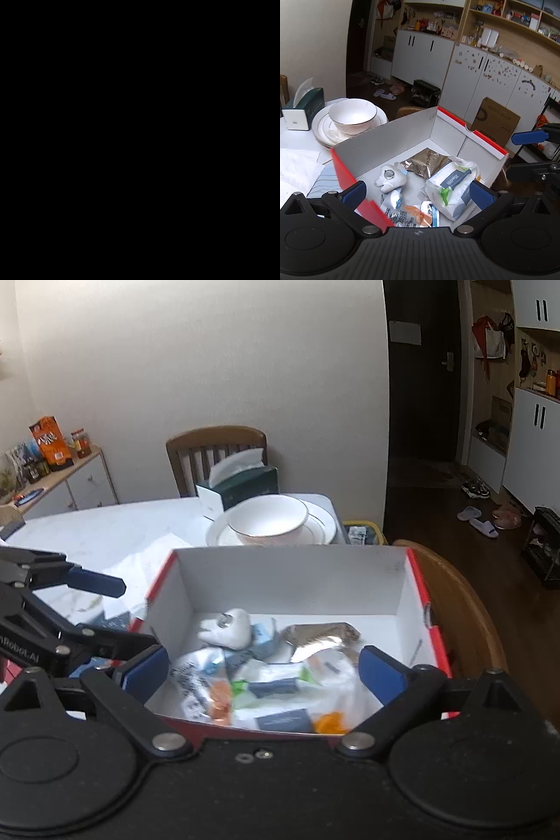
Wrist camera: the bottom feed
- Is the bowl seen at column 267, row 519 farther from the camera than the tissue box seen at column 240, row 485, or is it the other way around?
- The tissue box
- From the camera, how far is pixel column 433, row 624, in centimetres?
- ~26.4 cm
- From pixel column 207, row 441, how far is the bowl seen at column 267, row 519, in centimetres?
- ~91.3 cm
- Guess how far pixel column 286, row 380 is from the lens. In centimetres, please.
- ~112.1 cm
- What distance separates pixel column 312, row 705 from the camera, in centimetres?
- ~22.4 cm
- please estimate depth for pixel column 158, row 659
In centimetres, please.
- ~11.7 cm
